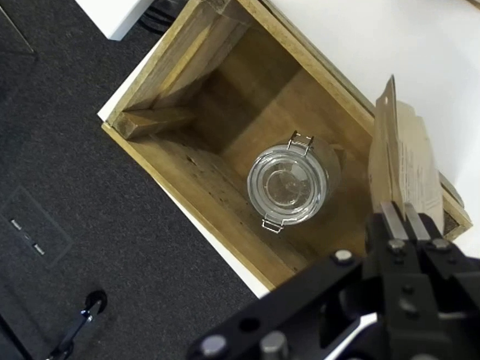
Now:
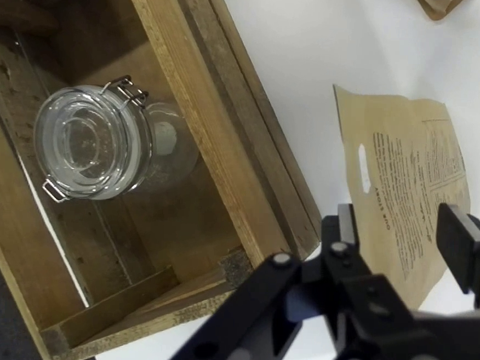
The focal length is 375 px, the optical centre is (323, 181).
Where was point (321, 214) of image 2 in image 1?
hidden
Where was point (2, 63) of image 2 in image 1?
[187, 156]
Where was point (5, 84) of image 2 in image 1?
[196, 169]
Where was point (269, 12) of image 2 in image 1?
[358, 49]
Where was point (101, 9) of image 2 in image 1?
[226, 91]
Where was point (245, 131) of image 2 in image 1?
hidden
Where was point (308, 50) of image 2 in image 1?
[397, 65]
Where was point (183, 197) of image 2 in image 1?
[334, 203]
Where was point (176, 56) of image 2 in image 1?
[355, 106]
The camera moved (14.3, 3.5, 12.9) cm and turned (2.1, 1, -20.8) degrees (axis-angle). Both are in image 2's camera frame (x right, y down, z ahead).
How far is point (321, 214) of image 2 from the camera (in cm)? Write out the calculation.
Match in image 1: hidden, so can't triangulate
Depth by eye ≈ 37.1 cm
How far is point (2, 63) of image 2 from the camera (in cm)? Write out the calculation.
Match in image 1: (187, 156)
Lens distortion: small
With the camera's turn undone = (187, 156) rotated by (-2.1, -1, 20.8) degrees = (196, 121)
Shift in x = 196 - 2 = 194 px
Pixels from centre = 196 - 323 = -127 px
Depth = (focal length · move right - pixels from centre · move ahead) / shift = (375 · 14.3 - (-127) · 12.9) / 194 = (5362.5 - (-1638.3)) / 194 = 7000.8 / 194 = 36.1 cm
